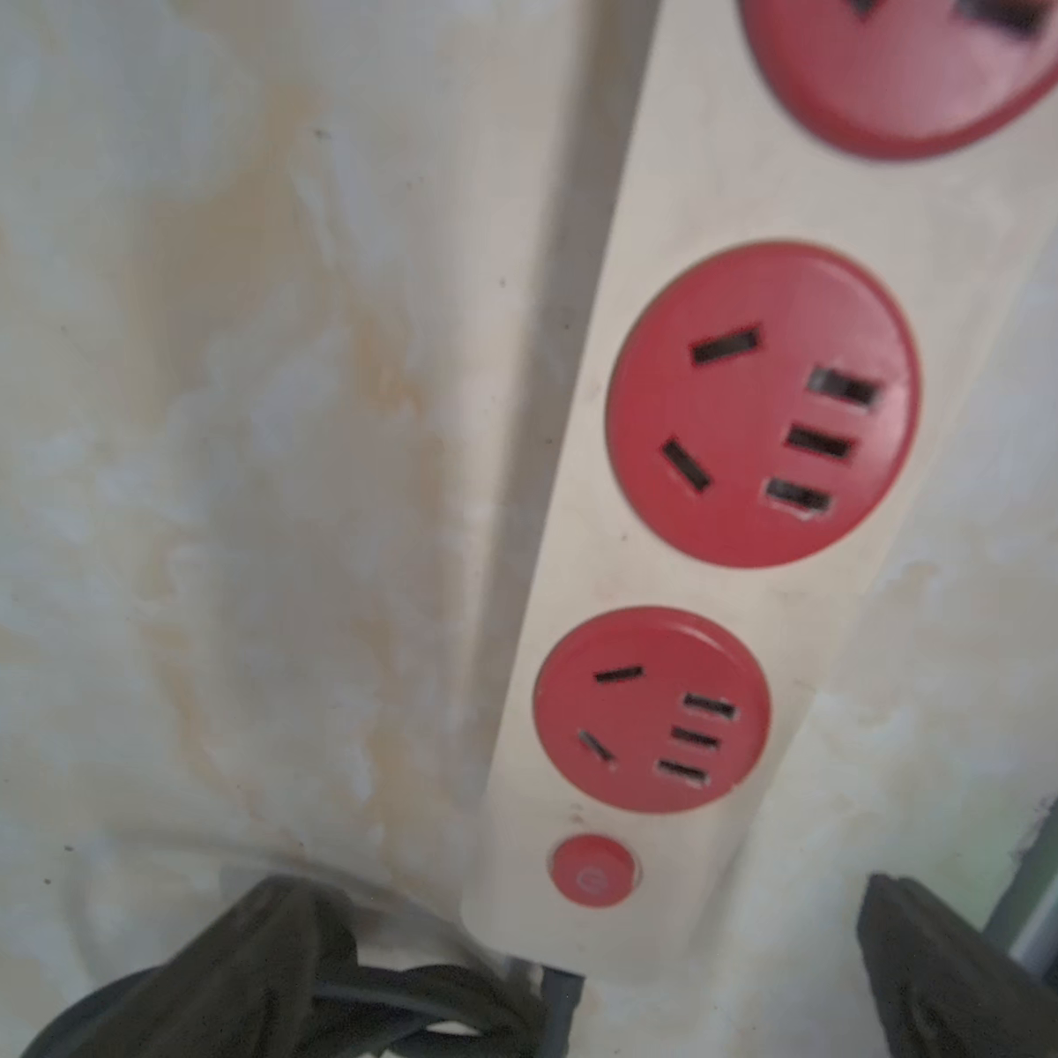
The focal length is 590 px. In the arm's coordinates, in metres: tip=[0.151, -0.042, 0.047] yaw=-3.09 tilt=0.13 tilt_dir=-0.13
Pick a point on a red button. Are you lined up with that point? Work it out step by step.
Red button: at (592, 871)
Going straight down, the gripper lands at: (572, 837)
Gap right in the image ≈ 0.004 m
Gap up in the image ≈ -0.006 m
Image right, in the arm's axes = (cos(yaw), sin(yaw)) = (cos(-3.09), sin(-3.09)) = (-0.999, -0.052)
Image up, in the arm's axes = (-sin(yaw), cos(yaw)) = (0.052, -0.999)
Move = gap right · image right + gap up · image up = 0.004 · (-0.999, -0.052) + (-0.006) · (0.052, -0.999) = (-0.004, 0.006) m
Target = tip + move = (0.151, -0.042) + (-0.004, 0.006) = (0.147, -0.036) m
Length of the move = √((-0.004)² + 0.006²) = 0.007 m
Lined up (within 0.02 m)? 0.007 < 0.02, so yes
